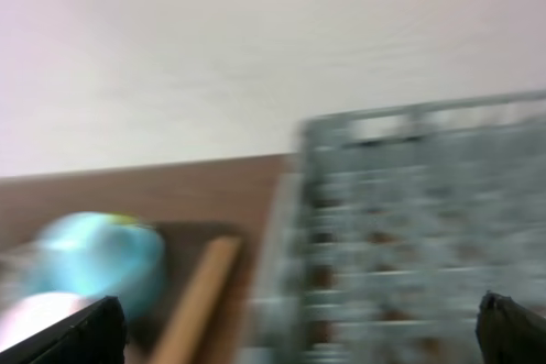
Along the approach vector, what's the offset from the TCP to the light blue cup @ (100, 249)? No need to be exact. Spell it out. Two hundred six millimetres.
Tell me which way, left or right, the TCP should go for the light blue cup @ (100, 249). Left.
